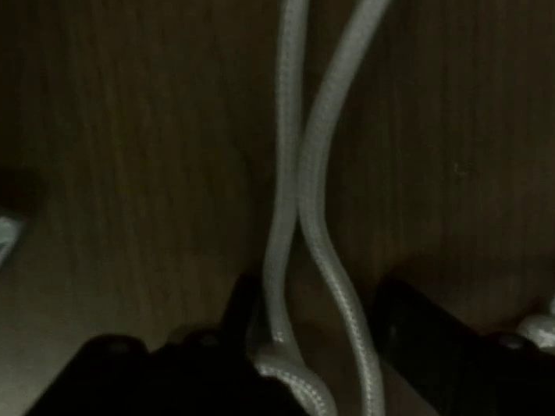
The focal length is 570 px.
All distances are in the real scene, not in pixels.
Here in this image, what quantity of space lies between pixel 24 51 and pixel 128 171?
4.2 centimetres

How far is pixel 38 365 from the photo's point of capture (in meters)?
0.17

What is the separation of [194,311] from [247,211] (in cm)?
3.5

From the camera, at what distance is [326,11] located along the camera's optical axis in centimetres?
15.4

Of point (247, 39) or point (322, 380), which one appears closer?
point (247, 39)

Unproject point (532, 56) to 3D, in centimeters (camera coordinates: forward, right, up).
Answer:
(16.2, 6.7, 4.0)

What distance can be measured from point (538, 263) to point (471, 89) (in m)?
0.06

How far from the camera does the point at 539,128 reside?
167mm

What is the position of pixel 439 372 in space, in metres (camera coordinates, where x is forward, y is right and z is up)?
(0.143, 0.039, -0.040)

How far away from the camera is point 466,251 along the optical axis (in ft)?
0.57

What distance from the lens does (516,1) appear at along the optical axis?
0.16 meters

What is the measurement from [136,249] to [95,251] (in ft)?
0.04

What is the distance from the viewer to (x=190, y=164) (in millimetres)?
161

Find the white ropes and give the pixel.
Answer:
(289, 103)

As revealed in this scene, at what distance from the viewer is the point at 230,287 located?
171 millimetres

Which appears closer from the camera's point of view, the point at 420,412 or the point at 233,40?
the point at 233,40

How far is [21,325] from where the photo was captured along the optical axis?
0.553 feet
